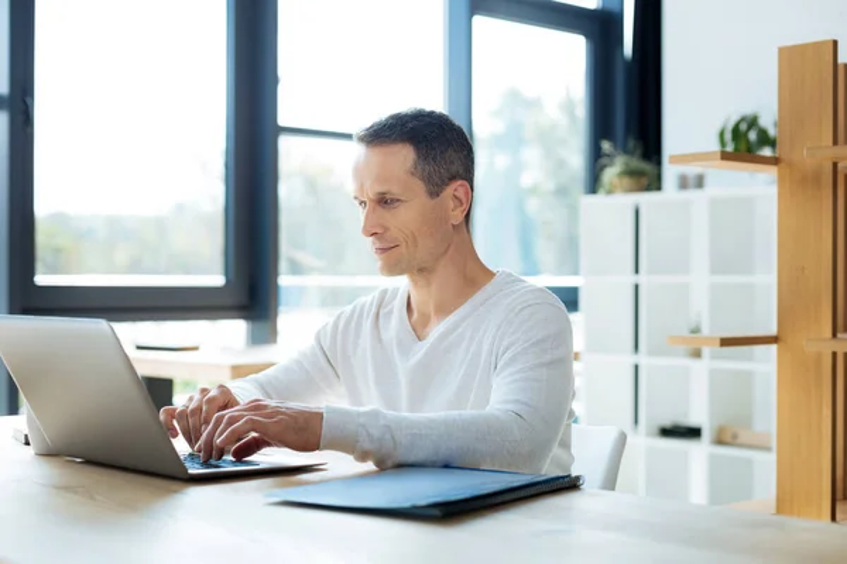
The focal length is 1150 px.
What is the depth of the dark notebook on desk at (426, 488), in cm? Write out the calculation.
Edge pixels: (283, 488), (580, 487)
True size ≈ 33.1 cm
Size in the image = sqrt((580 - 283)^2 + (488 - 487)^2) = 297 px
Depth = focal length * true size / size in the image = 1150 * 33.1 / 297 = 128.2 cm
